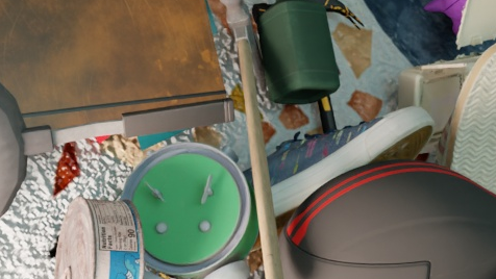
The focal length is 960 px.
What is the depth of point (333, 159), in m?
0.914
